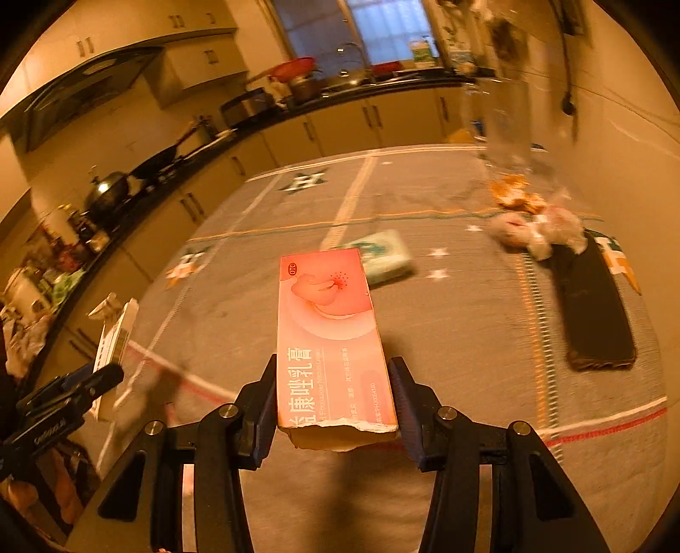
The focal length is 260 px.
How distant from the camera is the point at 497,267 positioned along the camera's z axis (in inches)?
8.17

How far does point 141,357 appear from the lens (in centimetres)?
27.4

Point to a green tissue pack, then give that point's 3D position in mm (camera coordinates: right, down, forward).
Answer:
[382, 255], at (42, -36, 235)

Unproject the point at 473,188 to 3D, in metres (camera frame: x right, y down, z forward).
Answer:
(0.185, -0.144, 0.298)

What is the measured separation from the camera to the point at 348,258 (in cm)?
14.3

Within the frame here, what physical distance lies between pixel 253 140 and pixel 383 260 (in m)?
1.523

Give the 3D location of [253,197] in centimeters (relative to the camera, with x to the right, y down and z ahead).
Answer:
(-17.0, -20.2, 49.5)

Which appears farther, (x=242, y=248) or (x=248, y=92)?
(x=248, y=92)

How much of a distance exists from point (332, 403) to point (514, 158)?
41.9cm

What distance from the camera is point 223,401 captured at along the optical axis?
20.2 centimetres

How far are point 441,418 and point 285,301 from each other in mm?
89

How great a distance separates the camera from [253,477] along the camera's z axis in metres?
0.148

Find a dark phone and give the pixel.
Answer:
(595,315)

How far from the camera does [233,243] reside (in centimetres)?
38.6

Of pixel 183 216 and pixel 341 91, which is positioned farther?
pixel 341 91

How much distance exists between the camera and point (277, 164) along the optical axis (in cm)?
153.9

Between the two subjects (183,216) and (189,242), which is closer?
(189,242)

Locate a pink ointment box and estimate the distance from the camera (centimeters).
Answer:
(329, 339), 11.4 centimeters

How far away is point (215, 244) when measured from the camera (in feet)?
1.329

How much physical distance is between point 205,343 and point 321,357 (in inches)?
7.94
